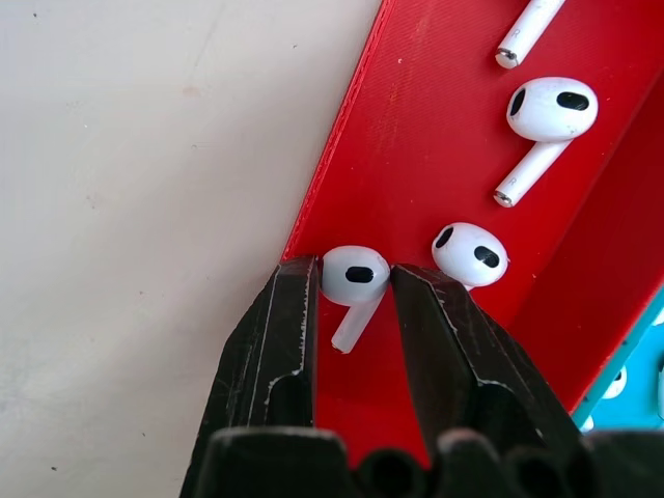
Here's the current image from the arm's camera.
I'm checking: the spot at (225,210) further than 16 centimeters from the camera? (Y/N)
N
the spot at (106,323) or the spot at (618,433) nearer to camera
the spot at (618,433)
Guess how far the earbud at (356,277) is from the lens. Answer in cm.
9.3 centimeters
What is the distance between the camera and the spot at (34,215)? Answer in cm.
10.0 centimeters
